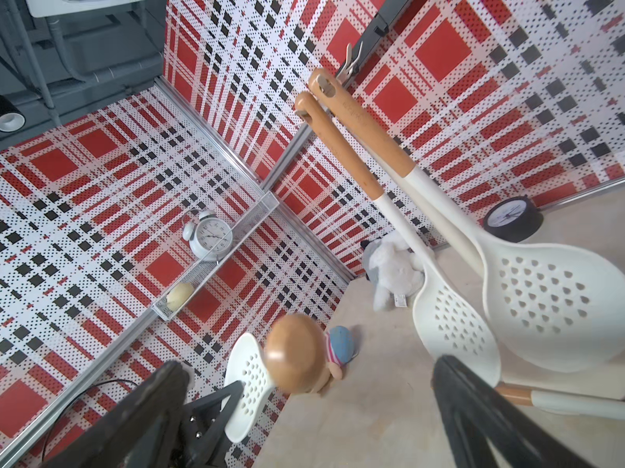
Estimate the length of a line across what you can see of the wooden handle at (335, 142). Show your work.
Physical size: about 12.2 cm
Edges: (298, 95), (379, 197)
Apparent size = sqrt((379 - 298)^2 + (197 - 95)^2) = 130 px
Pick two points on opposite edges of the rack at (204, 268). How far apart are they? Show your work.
Physical size: about 45.8 cm
Edges: (158, 315), (273, 194)
Apparent size = sqrt((273 - 158)^2 + (315 - 194)^2) = 167 px
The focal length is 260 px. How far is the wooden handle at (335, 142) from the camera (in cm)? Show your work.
Depth = focal length * physical size / apparent size = 260 * 12.2 / 130 = 24.4 cm
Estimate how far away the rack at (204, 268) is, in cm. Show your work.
Depth = focal length * physical size / apparent size = 260 * 45.8 / 167 = 71.3 cm
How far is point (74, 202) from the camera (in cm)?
68.5
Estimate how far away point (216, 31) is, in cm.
67.7
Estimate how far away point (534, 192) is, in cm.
54.7
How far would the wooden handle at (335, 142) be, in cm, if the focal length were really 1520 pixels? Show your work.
Depth = focal length * physical size / apparent size = 1520 * 12.2 / 130 = 142.6 cm
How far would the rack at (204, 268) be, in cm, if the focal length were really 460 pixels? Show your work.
Depth = focal length * physical size / apparent size = 460 * 45.8 / 167 = 126.2 cm
